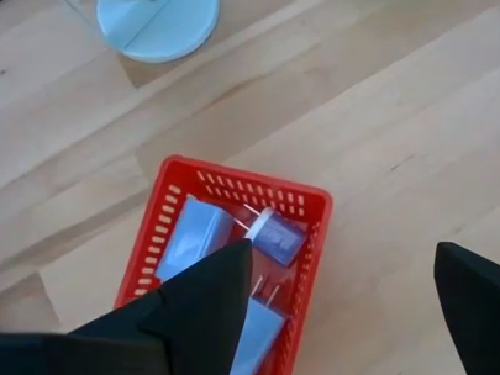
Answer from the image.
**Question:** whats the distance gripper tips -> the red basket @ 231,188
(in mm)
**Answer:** 181 mm

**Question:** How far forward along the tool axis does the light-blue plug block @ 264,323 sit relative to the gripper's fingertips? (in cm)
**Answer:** 11.7 cm

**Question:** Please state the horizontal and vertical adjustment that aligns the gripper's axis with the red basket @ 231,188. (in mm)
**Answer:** left 62 mm, then down 40 mm

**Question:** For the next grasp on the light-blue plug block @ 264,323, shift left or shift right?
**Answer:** left

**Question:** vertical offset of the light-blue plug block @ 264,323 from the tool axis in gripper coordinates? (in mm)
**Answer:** down 116 mm

